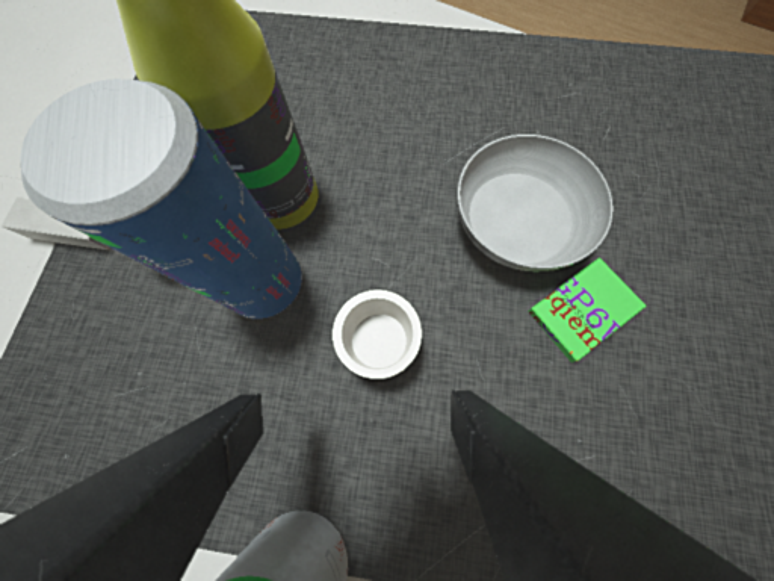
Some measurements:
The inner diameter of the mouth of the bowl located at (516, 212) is 0.092 m.
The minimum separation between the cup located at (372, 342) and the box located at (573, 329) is 0.076 m.
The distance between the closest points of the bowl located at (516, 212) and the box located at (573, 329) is 0.013 m.
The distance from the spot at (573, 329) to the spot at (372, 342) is 0.124 m.
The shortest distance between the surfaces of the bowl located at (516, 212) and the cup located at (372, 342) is 0.059 m.
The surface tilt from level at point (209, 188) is 90°.
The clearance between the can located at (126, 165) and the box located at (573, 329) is 0.149 m.
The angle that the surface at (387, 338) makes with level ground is 0°.
